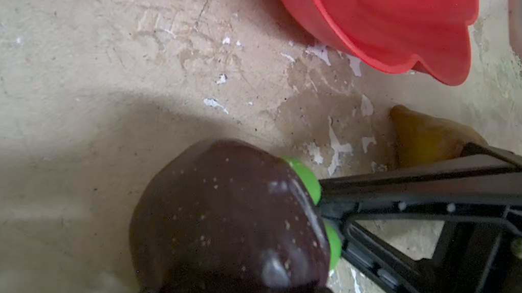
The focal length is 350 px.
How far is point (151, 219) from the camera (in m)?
0.098
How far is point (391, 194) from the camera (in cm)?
12.8
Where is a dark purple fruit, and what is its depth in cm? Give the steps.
Pixel: (228, 234)
Edge pixels: (151, 287), (314, 209)
Apparent size = √((314 − 151)² + (287 − 209)²) = 181 px
Real size ≈ 4.9 cm
Distance from the camera = focal length × real size / apparent size = 350 × 4.9 / 181 = 9.5 cm
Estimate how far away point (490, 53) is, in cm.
40.4
